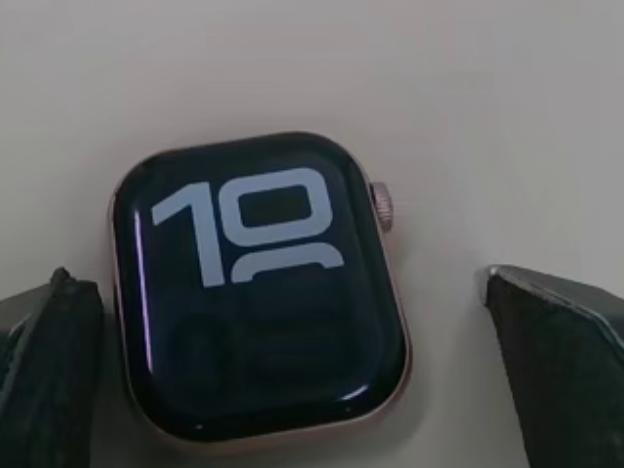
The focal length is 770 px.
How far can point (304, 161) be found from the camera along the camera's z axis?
9.9cm

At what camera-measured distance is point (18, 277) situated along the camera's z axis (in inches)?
3.96

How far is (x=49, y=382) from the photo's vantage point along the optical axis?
0.078m

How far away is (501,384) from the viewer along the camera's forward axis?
0.334 feet

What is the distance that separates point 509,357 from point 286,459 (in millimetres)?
30

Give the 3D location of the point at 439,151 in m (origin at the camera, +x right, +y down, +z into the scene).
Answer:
(0.018, -0.012, 0.115)

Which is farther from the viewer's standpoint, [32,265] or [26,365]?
[32,265]

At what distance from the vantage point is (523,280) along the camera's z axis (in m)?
0.099

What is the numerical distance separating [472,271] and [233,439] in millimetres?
41

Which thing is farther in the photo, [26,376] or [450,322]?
[450,322]

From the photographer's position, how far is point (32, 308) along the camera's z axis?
8.6 centimetres

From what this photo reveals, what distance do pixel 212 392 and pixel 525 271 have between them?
4.4cm

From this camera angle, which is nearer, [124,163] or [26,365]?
[26,365]

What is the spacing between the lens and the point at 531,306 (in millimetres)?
96

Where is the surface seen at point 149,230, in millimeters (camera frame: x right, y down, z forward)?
(-20, 0, 94)

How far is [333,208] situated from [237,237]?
0.013 meters

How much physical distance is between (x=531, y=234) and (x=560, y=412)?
0.092 ft

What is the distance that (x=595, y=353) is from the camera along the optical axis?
0.261 ft

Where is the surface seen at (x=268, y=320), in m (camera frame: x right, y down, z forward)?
(-0.005, 0.010, 0.091)

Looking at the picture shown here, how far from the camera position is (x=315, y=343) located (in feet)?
0.295
